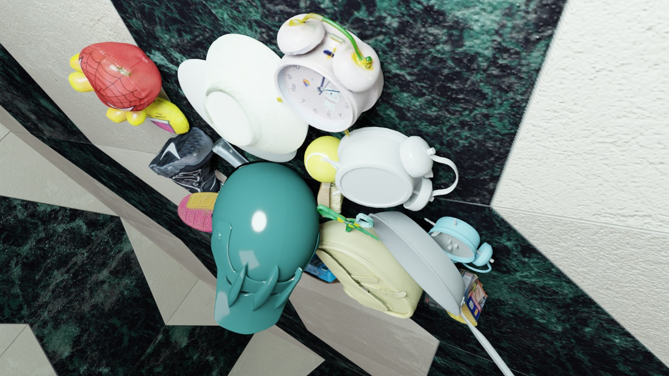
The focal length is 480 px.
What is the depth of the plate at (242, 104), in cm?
77.6
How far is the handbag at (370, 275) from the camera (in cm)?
90.0
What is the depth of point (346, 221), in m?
0.764
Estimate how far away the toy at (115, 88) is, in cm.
80.9
